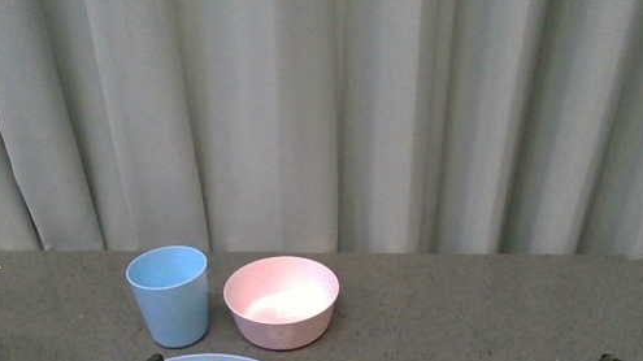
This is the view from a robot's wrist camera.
Operator: width of the pink bowl at (279,298) less than 54 millimetres? Answer in JSON.
Robot: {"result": false}
Operator: To place the blue cup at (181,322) at the pink bowl at (279,298), which direction across the image would it travel, left or right? Answer in JSON.
Robot: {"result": "right"}
Operator: Based on the image, is the blue cup less than 47 millimetres across? Answer in JSON.
Robot: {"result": false}
